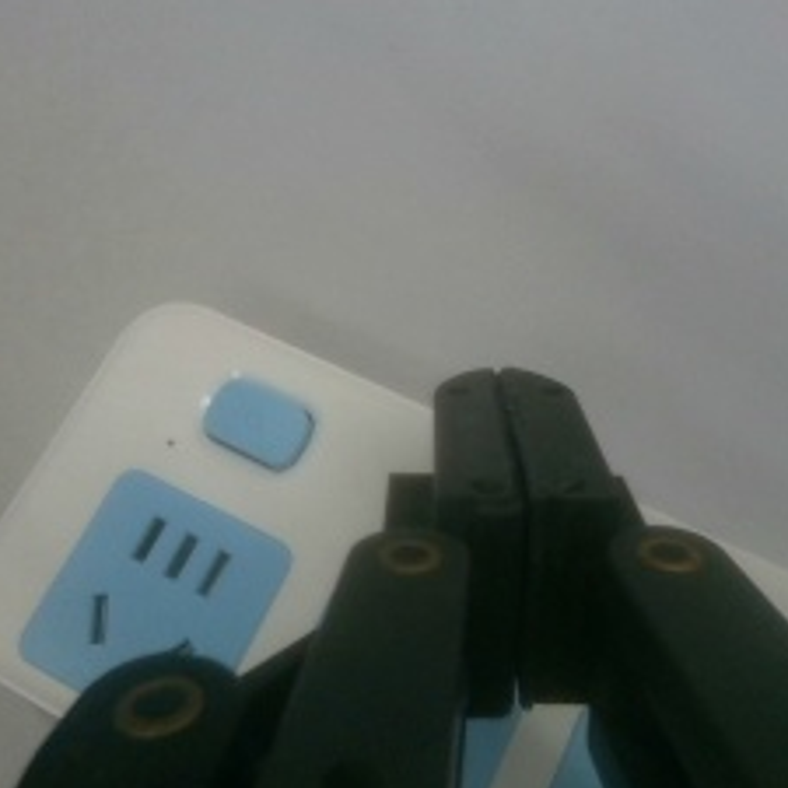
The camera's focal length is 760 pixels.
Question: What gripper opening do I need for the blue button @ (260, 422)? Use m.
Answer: Around 0.013 meters, I'd say.

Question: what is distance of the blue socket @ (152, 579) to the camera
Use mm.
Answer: Somewhere near 123 millimeters.

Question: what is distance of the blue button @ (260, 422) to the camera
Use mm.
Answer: That's 131 millimeters.

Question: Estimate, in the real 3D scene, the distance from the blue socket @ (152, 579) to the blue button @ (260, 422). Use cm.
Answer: About 3.1 centimeters apart.

